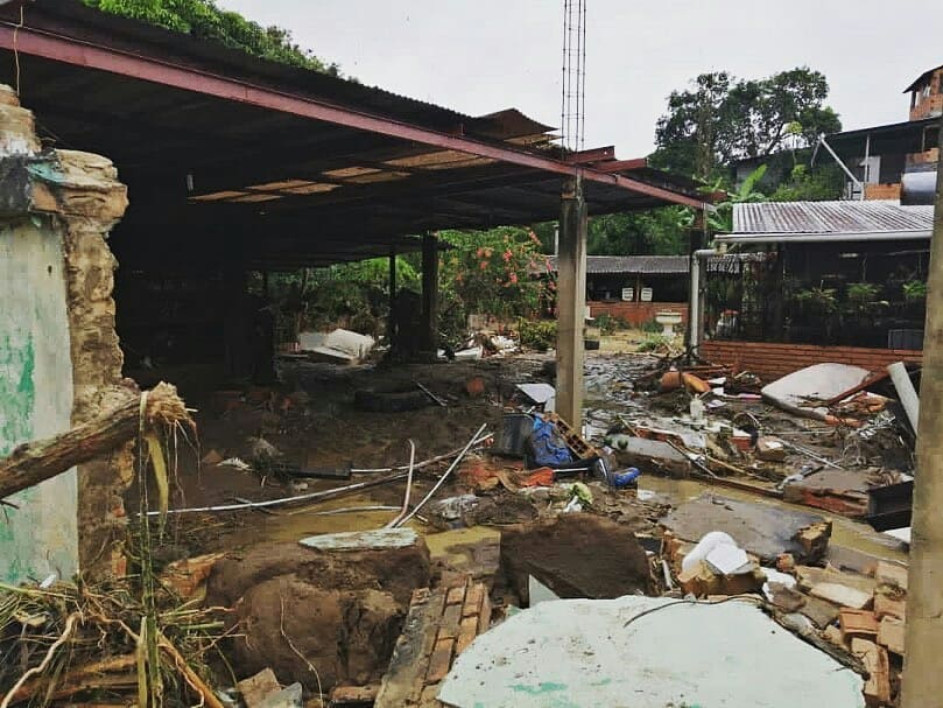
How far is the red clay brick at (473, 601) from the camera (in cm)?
403.1
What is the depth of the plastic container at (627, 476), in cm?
791.2
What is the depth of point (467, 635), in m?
3.691
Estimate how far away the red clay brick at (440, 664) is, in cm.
345.3
